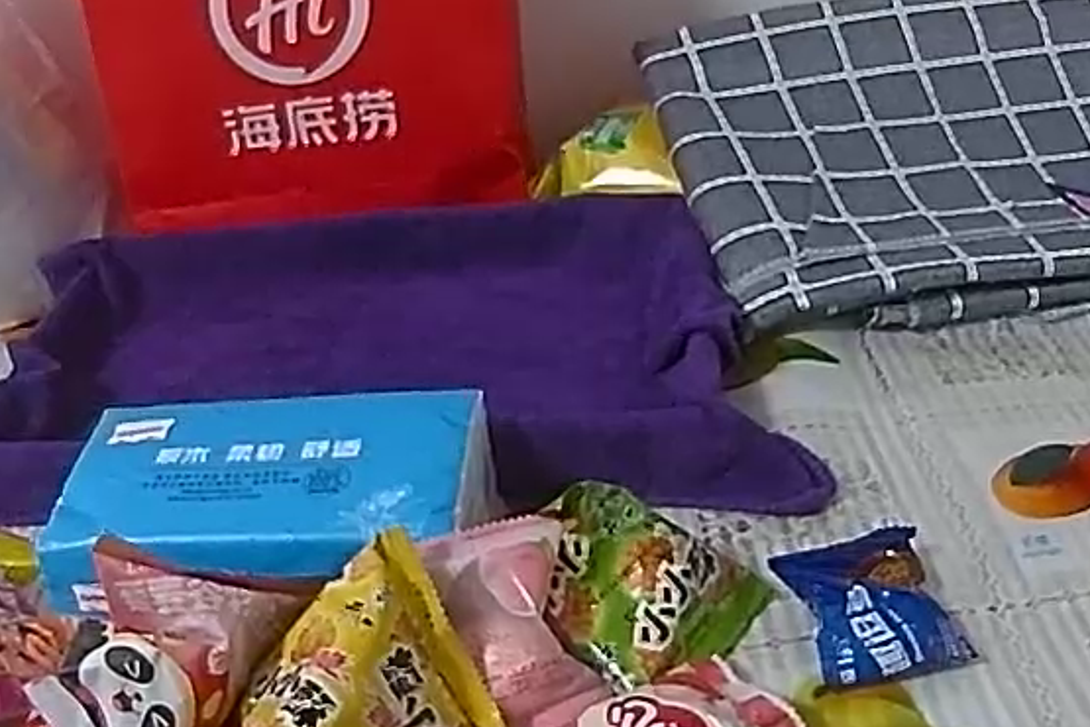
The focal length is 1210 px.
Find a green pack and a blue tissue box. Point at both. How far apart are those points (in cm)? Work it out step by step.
Green pack: at (651, 584), depth ≈ 39.3 cm
Blue tissue box: at (277, 486), depth ≈ 38.7 cm
Difference in the image plane ≈ 12.9 cm
Depth difference = 39.3 - 38.7 = 0.6 cm
Distance = √(difference in the image plane² + depth difference²) = √(12.9² + 0.6²) = 12.9 cm
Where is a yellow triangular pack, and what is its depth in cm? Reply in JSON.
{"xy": [366, 682], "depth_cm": 32.9}
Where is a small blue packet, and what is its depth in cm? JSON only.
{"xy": [876, 623], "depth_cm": 38.9}
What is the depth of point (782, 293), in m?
0.55
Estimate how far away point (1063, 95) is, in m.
0.67
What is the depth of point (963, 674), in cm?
39.3
